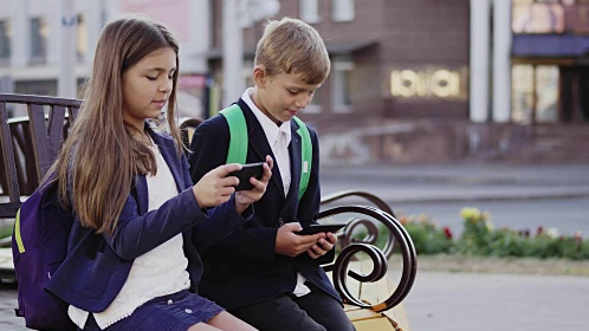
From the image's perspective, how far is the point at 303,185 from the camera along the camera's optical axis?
5.09 meters

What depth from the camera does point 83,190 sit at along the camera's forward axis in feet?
13.4

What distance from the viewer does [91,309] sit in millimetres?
4026

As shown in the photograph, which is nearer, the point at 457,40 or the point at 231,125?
the point at 231,125

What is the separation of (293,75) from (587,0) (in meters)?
41.4

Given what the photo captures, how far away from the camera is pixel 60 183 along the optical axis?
13.8ft

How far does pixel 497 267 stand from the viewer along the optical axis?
39.3ft

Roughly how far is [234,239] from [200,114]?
42648 millimetres

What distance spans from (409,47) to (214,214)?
137 ft

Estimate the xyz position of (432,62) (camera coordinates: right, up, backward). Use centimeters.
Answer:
(463, 348, -4586)

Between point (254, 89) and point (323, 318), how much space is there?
2.86ft

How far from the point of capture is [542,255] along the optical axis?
41.9 ft

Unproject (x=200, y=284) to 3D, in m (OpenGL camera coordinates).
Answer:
(-0.33, -0.42, -4.84)

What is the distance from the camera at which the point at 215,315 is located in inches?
166

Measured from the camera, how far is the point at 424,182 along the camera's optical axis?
109 feet

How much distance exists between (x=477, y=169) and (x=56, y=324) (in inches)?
1343

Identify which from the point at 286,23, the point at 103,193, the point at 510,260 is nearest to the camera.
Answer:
the point at 103,193

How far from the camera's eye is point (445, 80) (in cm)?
4570

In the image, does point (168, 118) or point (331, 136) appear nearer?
point (168, 118)

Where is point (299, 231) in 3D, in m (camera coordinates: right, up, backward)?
(0.02, -0.23, -4.77)

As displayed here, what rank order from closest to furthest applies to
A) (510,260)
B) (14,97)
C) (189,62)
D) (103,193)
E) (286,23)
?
1. (103,193)
2. (286,23)
3. (14,97)
4. (510,260)
5. (189,62)

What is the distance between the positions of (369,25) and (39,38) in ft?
61.4

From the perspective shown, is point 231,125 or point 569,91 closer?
point 231,125
